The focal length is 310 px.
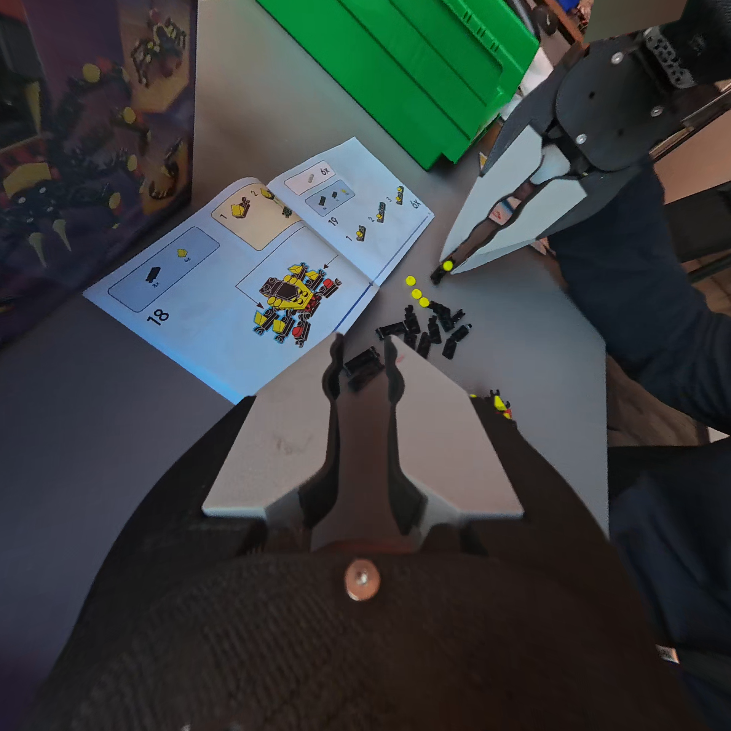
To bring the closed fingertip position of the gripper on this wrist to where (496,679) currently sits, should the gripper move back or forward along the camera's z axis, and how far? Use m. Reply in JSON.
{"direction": "back", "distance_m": 0.112}

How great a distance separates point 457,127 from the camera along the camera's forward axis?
11.18 inches

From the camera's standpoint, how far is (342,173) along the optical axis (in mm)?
256

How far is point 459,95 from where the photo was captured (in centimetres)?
26.6

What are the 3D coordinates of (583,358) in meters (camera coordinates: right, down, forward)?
(0.240, -0.008, 0.338)

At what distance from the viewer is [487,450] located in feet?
0.253

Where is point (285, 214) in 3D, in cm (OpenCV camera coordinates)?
(-4.9, -9.2, 18.6)

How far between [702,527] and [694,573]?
0.118 ft

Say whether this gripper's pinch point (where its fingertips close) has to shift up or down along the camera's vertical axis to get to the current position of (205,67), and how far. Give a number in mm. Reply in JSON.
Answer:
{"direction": "up", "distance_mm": 206}

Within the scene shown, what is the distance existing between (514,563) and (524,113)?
265 mm

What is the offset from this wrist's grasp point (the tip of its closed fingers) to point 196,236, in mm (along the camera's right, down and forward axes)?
(-88, -53, 9)

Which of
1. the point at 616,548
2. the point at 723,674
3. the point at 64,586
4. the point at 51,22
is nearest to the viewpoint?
the point at 51,22

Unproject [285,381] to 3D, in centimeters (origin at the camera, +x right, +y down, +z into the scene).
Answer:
(-2.6, 0.5, 10.0)

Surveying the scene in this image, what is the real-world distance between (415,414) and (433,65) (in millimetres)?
323

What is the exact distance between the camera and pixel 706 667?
200mm

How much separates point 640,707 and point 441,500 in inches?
1.40

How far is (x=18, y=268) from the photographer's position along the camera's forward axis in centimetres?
10.2

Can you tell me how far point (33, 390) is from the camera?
0.385 feet

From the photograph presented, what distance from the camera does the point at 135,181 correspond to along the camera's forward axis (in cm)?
12.8

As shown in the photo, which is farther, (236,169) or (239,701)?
(236,169)

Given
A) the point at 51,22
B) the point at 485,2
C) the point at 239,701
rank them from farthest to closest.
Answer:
the point at 485,2
the point at 51,22
the point at 239,701

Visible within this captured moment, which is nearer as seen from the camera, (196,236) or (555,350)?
(196,236)

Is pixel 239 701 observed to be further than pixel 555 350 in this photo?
No

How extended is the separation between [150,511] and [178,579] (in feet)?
0.057

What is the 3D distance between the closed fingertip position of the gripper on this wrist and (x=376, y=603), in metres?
0.117

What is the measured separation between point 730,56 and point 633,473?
1.087ft

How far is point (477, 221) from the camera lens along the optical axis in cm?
23.2
